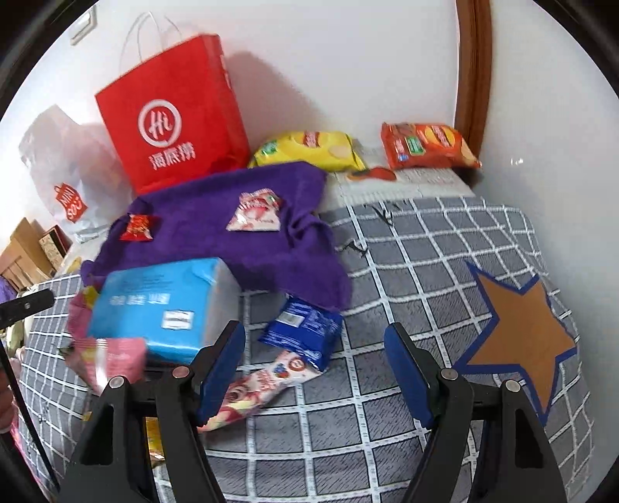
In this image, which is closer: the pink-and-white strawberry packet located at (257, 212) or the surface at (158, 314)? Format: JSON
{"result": "surface at (158, 314)"}
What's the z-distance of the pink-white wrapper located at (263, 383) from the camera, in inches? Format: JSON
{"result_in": 6.1}
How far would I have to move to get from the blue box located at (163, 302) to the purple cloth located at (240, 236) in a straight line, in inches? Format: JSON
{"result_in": 5.5}
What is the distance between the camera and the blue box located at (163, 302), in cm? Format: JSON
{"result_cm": 16.2}
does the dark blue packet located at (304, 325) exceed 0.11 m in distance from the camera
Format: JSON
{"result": true}
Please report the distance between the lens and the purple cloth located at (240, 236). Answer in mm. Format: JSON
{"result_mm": 283}
